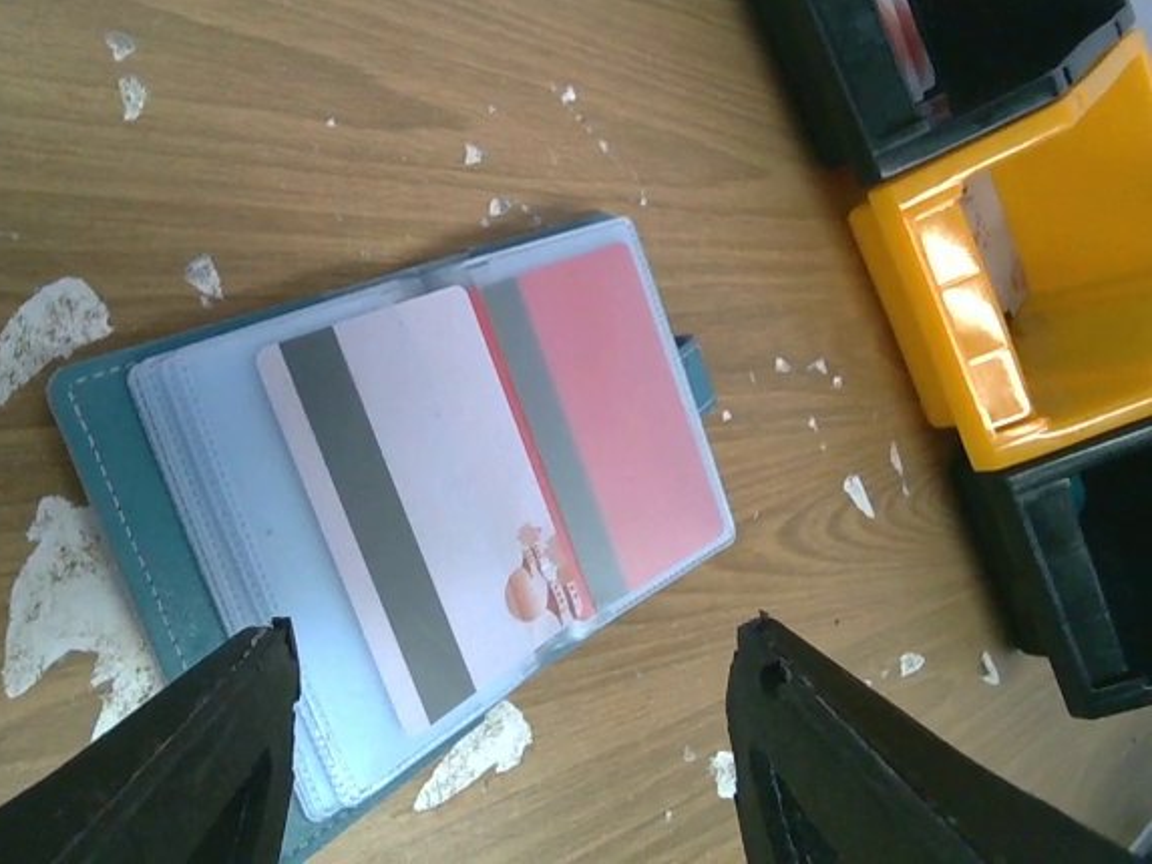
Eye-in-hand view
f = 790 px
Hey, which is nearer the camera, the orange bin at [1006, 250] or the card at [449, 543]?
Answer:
The card
